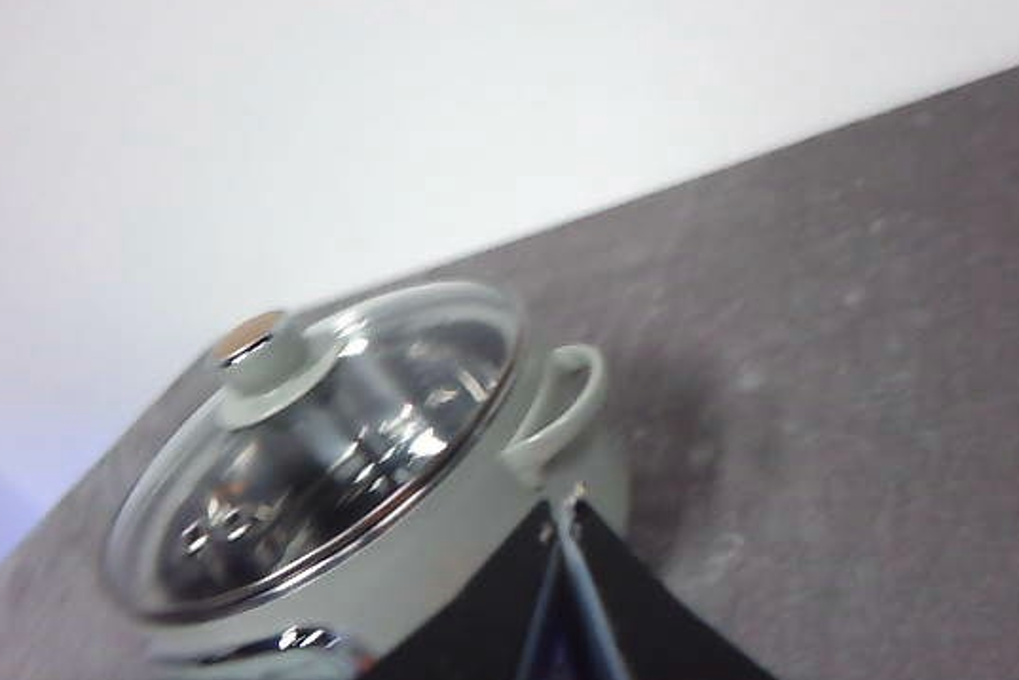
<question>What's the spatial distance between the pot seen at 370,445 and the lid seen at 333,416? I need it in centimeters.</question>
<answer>Just about 2.5 cm.</answer>
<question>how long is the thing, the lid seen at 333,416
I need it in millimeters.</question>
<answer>Around 225 mm, longest side.</answer>
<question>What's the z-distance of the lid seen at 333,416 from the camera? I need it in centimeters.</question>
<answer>Close to 44.5 cm.</answer>
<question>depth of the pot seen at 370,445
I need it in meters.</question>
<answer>Approximately 0.454 m.</answer>
